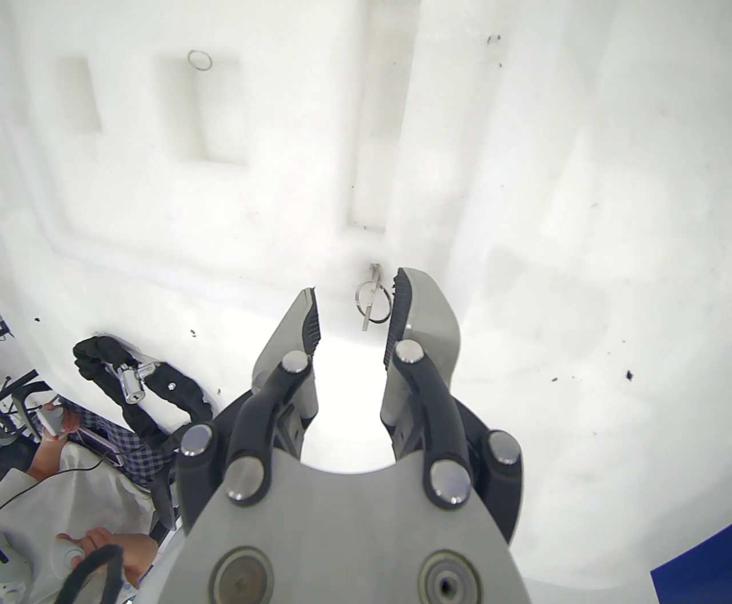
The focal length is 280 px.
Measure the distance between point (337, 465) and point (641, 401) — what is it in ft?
0.944

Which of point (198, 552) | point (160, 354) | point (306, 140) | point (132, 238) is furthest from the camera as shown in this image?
point (160, 354)

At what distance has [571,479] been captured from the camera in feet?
0.710

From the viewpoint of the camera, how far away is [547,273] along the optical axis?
0.479 feet

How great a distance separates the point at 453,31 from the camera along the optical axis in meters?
0.098

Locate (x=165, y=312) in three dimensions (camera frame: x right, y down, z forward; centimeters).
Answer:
(-18.3, 2.2, 26.0)

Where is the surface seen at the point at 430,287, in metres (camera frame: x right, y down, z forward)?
(0.028, -0.001, 0.100)

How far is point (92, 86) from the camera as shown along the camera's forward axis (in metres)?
0.137

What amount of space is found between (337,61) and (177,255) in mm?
148

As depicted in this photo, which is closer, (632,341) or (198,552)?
(198,552)

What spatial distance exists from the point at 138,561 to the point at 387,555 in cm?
97.8

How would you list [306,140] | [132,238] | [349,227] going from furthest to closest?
1. [132,238]
2. [349,227]
3. [306,140]

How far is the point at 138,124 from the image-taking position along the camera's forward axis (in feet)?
0.465

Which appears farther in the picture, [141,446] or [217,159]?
[141,446]

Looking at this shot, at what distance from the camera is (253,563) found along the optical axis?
0.046 meters

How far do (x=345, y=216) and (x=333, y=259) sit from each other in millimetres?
25

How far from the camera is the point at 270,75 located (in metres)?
0.115

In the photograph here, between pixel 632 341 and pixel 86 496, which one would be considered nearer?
pixel 632 341

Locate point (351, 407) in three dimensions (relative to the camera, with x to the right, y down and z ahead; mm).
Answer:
(-4, 109, 250)

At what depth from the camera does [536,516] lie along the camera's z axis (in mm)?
255

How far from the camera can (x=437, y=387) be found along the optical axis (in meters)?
0.076

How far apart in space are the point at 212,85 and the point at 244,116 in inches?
0.85

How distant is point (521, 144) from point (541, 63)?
31 millimetres
